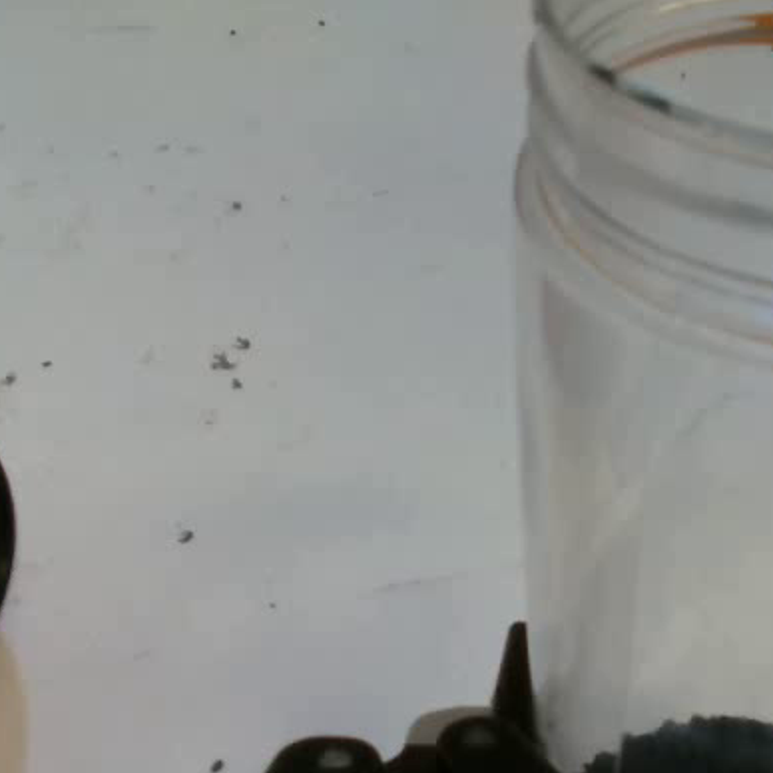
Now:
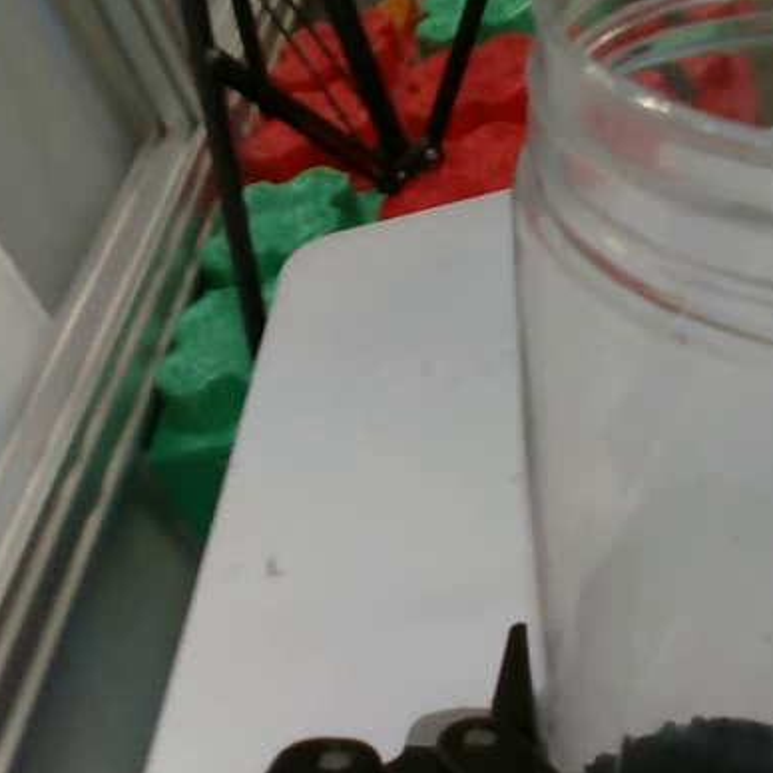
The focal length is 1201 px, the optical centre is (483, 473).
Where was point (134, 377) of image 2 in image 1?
out of view
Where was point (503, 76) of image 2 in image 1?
out of view
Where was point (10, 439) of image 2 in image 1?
out of view
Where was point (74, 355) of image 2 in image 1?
out of view
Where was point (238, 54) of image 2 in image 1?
out of view
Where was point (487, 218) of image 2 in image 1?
out of view
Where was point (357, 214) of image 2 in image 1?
out of view
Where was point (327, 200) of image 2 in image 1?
out of view
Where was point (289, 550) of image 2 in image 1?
out of view
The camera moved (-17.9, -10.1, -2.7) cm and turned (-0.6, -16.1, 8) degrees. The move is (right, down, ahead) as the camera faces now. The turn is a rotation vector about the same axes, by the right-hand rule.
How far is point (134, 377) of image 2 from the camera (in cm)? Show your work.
In image 1: out of view, so can't triangulate
Depth by eye ≈ 81.4 cm
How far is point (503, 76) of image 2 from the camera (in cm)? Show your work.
In image 1: out of view, so can't triangulate
Depth by eye ≈ 99.9 cm
